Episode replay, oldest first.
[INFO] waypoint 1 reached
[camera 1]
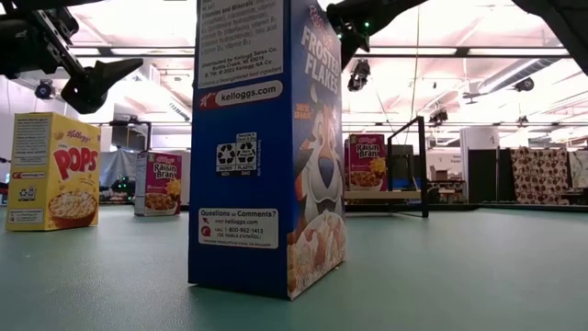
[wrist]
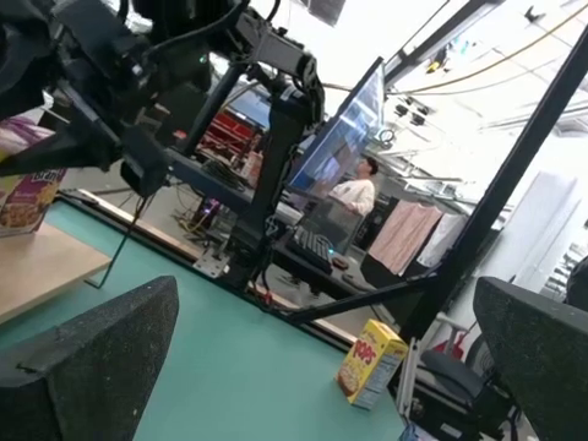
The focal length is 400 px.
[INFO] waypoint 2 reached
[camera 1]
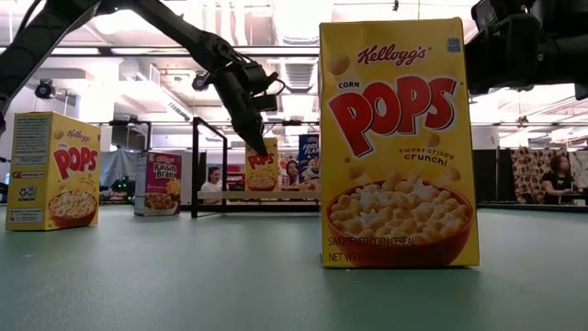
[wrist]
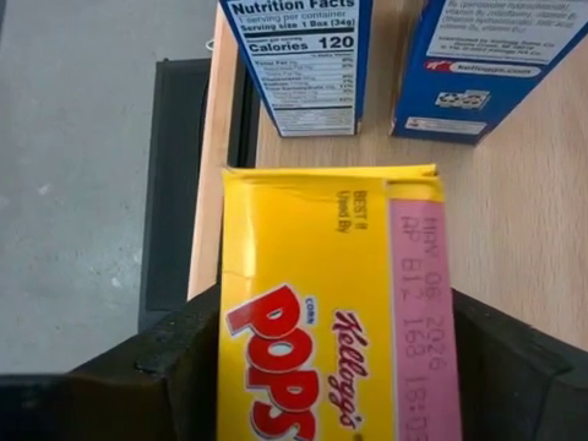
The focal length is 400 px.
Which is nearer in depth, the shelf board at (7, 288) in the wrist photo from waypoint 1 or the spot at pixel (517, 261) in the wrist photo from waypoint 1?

The shelf board at (7, 288) in the wrist photo from waypoint 1.

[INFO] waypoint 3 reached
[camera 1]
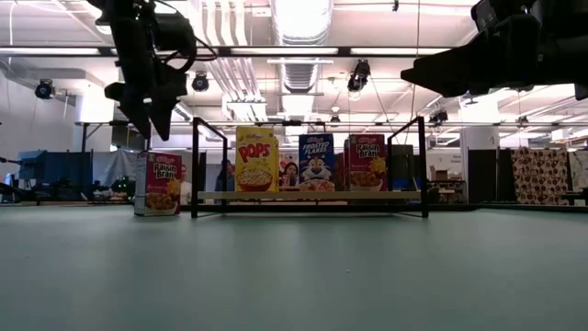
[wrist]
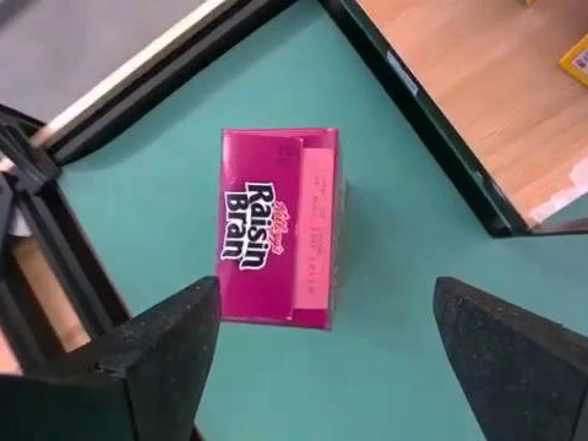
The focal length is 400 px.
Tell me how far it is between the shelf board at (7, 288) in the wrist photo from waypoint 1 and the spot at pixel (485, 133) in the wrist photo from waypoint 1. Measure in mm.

Roughly 4782mm.

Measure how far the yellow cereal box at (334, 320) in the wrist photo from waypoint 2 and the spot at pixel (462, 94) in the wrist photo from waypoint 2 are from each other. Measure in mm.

Roughly 114mm.

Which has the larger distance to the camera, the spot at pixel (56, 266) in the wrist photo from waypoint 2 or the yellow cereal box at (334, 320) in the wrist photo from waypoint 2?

The spot at pixel (56, 266) in the wrist photo from waypoint 2.

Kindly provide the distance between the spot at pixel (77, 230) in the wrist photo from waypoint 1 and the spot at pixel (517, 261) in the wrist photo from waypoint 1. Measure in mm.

Roughly 3577mm.

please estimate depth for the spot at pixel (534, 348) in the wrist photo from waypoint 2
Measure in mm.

Roughly 65mm.

